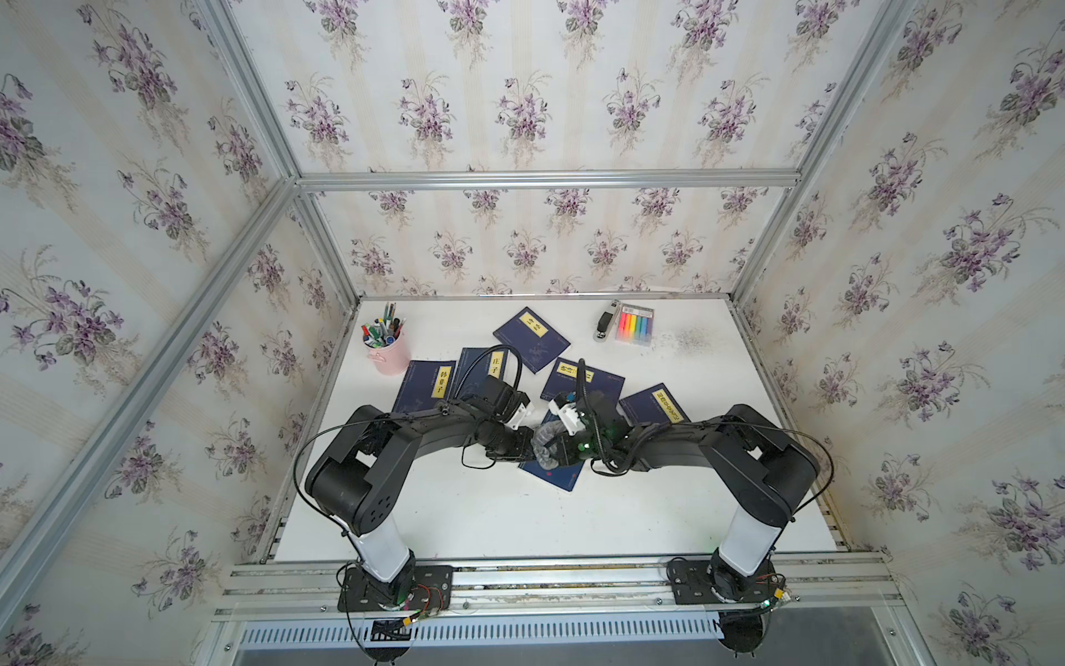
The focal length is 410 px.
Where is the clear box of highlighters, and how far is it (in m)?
(635, 324), 1.159 m
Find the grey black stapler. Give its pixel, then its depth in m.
(605, 326), 1.101 m
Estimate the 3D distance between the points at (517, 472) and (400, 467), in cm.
45.7
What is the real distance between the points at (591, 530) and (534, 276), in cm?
72.2
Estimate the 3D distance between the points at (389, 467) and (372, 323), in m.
0.611
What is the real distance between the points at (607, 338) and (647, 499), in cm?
44.3
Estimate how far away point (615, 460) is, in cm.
73.7
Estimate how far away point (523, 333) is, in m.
1.139
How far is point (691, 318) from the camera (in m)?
1.200
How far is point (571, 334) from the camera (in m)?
1.138
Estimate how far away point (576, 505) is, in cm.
85.1
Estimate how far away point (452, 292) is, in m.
1.261
